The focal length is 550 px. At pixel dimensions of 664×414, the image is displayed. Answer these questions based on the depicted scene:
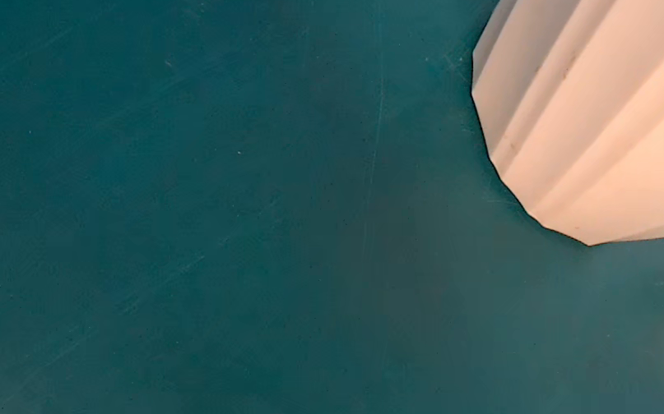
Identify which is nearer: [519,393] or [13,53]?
[13,53]

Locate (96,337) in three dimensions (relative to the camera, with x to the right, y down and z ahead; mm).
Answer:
(-80, 45, 209)

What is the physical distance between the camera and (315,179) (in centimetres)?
25.4

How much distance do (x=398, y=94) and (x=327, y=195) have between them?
0.066 metres

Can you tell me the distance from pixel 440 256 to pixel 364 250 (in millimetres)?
40

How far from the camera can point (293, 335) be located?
0.231 meters

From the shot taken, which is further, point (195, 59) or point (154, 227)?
point (195, 59)

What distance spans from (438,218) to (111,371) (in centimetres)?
15.3

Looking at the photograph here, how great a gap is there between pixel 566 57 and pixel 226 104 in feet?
0.466

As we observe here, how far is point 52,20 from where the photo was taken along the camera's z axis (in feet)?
0.775

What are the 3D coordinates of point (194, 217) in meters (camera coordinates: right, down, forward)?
(-0.051, 0.006, 0.232)

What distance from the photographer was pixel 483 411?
25.0 cm

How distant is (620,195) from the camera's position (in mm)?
233

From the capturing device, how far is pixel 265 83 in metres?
0.259

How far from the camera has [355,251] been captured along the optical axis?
251mm

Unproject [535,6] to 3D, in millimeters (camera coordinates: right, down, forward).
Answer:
(90, -81, 241)

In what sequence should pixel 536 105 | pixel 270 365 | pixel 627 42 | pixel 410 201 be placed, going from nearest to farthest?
pixel 627 42
pixel 270 365
pixel 536 105
pixel 410 201

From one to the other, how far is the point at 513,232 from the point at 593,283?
0.061 metres

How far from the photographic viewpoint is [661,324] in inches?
12.08

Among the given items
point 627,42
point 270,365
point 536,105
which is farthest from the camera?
point 536,105

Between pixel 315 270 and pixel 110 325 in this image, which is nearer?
pixel 110 325

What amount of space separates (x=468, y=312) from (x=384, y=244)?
54mm

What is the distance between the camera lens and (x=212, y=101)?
9.77 inches
